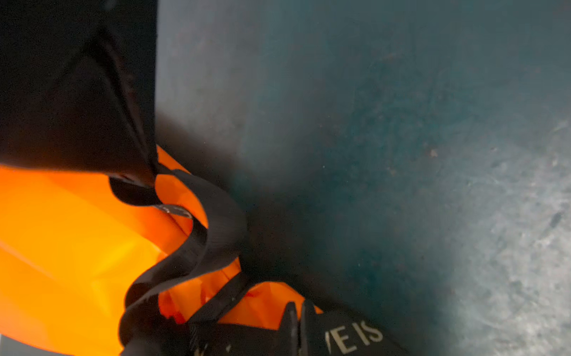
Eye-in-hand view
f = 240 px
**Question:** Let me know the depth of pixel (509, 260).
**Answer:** 9 centimetres.

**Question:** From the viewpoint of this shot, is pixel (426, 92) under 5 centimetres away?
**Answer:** No.

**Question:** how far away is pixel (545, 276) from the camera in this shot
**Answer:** 9 centimetres.

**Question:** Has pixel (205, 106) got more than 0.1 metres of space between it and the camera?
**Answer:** Yes.

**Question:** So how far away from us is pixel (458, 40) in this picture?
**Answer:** 11 centimetres.

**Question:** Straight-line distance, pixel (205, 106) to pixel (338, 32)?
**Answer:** 11 centimetres.

